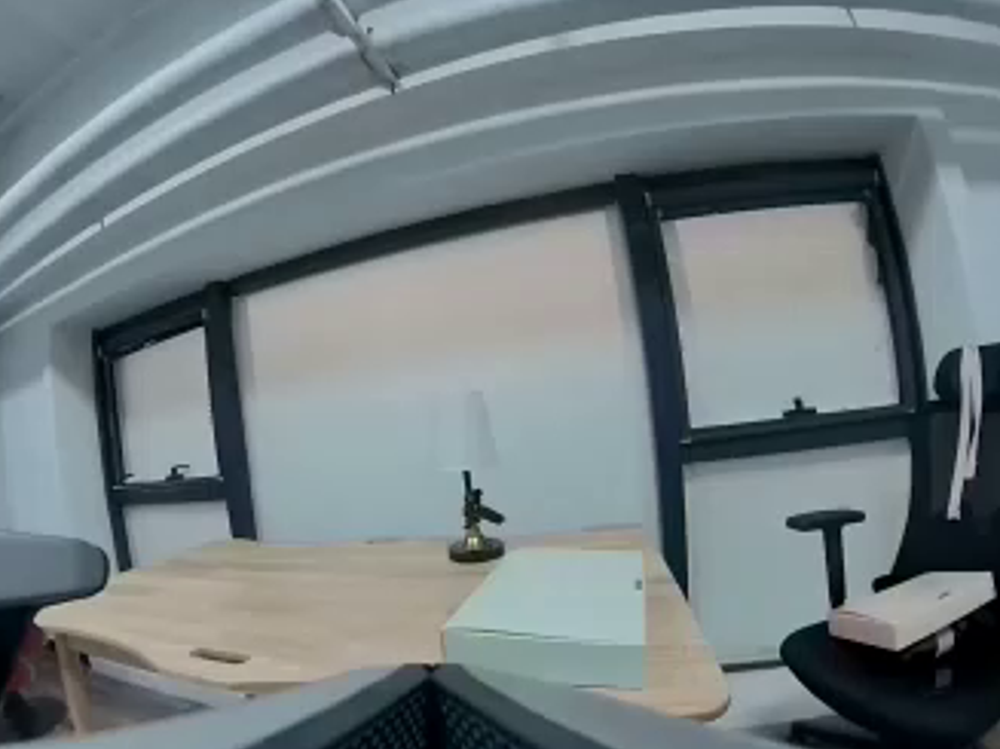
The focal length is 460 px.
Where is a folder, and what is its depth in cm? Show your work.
Location: (555, 612)
Opposite edges: (451, 619), (643, 619)
Span in pixels = 643 - 451 = 192 px
True span: about 23.0 cm
Distance from the camera = focal length * true span / span in pixels = 460 * 23.0 / 192 = 55.1 cm
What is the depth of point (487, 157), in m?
1.160
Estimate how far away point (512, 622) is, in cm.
52.5
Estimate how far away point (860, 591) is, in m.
1.191
